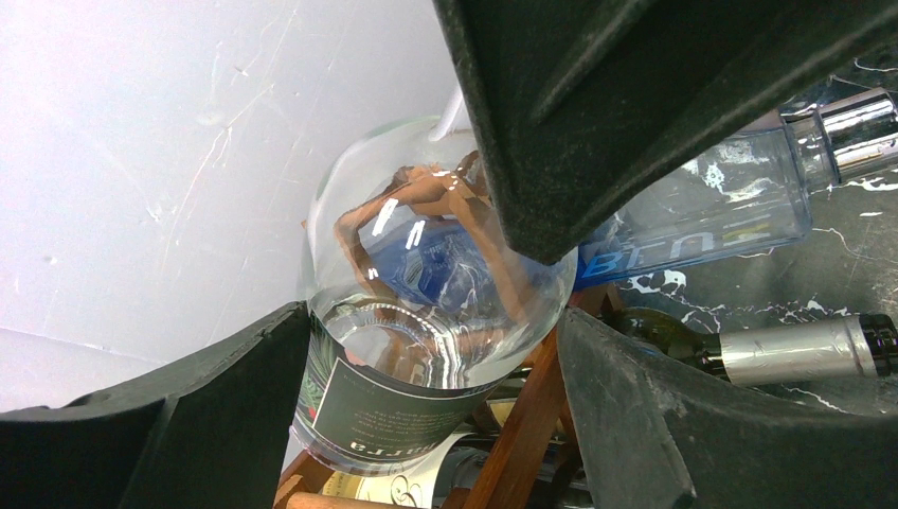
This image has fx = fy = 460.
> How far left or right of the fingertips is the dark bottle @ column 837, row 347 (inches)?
Something like 7.3 in to the right.
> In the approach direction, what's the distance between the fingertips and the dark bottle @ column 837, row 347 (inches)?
Estimated 0.8 in.
